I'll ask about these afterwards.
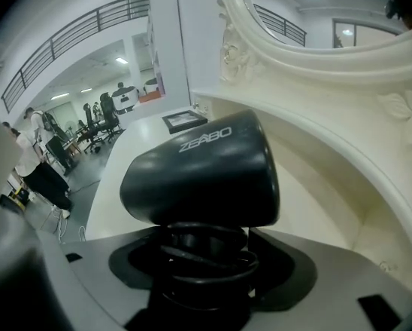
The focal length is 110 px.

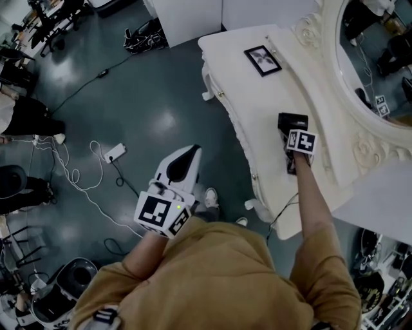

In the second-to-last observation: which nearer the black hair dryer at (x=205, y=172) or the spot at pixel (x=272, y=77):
black hair dryer at (x=205, y=172)
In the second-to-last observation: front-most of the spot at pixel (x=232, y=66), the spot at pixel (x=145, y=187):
spot at pixel (x=145, y=187)
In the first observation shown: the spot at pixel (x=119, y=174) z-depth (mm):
188
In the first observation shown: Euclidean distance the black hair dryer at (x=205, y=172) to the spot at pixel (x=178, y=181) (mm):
17
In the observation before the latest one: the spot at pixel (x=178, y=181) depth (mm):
64
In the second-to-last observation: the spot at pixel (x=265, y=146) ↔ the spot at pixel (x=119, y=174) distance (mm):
239
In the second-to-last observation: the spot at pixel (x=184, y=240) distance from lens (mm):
72
